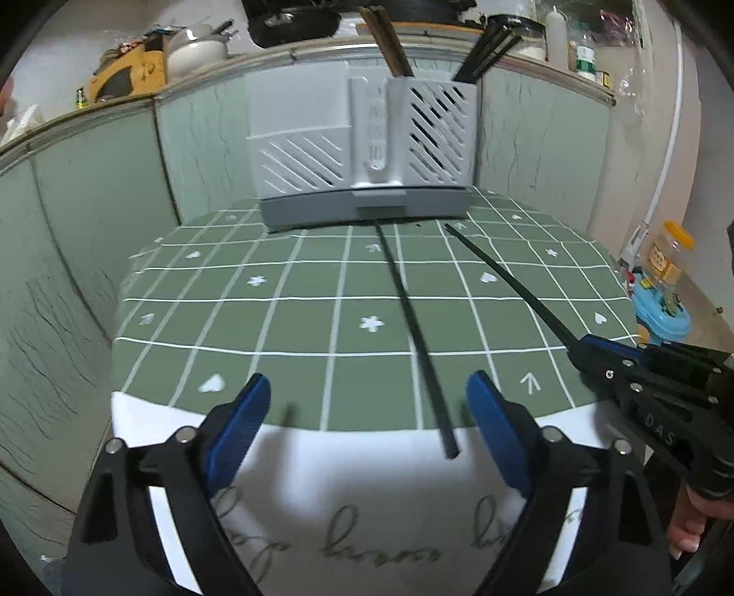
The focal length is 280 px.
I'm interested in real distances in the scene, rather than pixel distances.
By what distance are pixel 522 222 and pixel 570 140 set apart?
538mm

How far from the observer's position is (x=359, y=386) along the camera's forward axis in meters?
0.151

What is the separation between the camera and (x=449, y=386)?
14.9 centimetres

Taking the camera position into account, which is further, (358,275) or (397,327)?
(358,275)

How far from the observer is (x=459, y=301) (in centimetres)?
20.1

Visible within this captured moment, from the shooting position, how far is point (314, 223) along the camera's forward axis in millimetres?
294

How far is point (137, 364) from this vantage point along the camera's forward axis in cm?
15.5

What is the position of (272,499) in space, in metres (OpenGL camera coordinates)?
(-0.043, -0.088, -0.099)

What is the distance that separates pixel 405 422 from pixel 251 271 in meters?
0.186

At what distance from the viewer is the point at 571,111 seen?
472mm

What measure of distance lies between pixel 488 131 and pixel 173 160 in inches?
35.00

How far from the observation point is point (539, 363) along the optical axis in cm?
15.6

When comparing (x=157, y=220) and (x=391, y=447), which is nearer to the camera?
(x=391, y=447)

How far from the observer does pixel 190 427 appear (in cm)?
6.7

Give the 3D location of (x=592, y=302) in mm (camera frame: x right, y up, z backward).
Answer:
(206, 2, -198)

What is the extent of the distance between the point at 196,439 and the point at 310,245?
228 mm

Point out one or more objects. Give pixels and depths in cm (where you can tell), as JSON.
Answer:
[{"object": "green checked tablecloth", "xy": [294, 326], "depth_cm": 18.7}, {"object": "white slotted utensil holder", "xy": [367, 151], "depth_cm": 26.3}, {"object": "white pot", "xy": [197, 51]}]

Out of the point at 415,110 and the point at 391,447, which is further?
the point at 415,110
